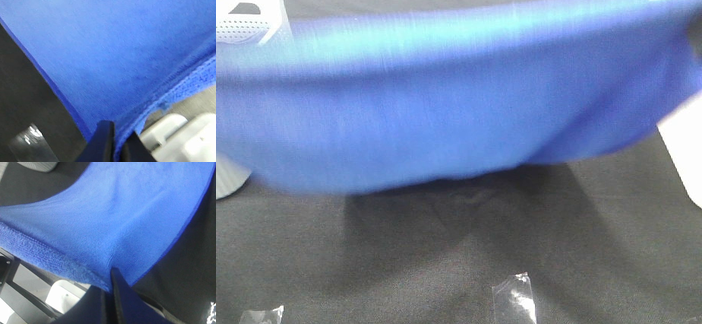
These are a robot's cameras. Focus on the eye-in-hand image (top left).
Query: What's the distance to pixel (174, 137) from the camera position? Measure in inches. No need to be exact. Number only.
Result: 25
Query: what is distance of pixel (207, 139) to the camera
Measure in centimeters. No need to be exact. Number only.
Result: 65
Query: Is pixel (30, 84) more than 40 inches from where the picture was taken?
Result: no
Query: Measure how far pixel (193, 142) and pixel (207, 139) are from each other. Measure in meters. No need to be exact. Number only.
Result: 0.04
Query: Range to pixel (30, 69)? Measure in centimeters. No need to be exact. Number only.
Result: 40
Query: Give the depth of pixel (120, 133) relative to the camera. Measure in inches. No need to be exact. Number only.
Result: 4
